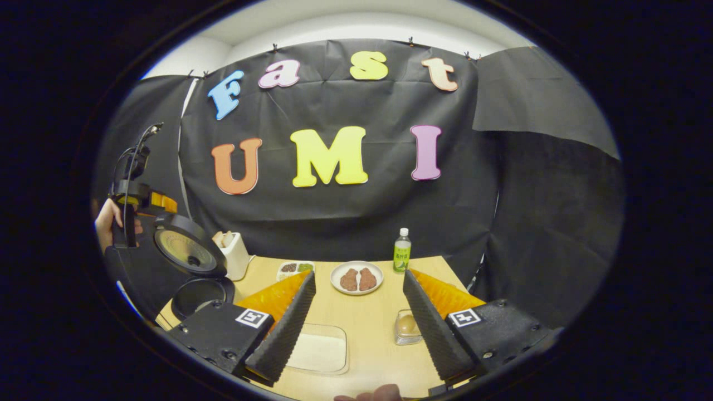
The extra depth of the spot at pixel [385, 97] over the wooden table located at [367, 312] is 0.253m.
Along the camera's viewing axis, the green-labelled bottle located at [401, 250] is 0.630m out.
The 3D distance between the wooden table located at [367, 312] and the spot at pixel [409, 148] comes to 0.797m.
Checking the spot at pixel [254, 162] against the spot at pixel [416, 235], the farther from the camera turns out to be the spot at pixel [416, 235].
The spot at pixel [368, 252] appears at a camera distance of 0.939m.
